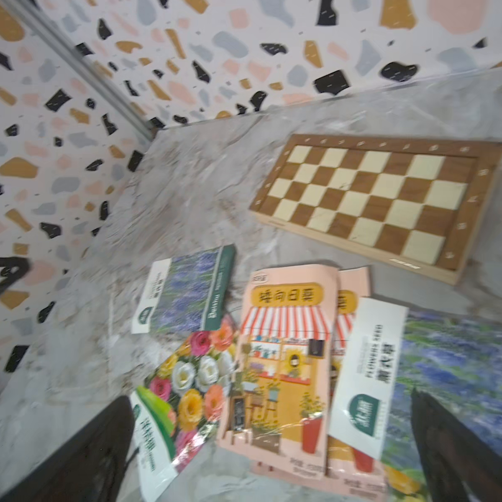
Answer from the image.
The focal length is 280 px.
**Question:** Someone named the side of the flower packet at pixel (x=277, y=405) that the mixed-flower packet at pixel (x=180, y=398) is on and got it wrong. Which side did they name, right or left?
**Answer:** right

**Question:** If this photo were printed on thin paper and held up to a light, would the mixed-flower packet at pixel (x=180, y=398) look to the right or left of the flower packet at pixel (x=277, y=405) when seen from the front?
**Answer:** left

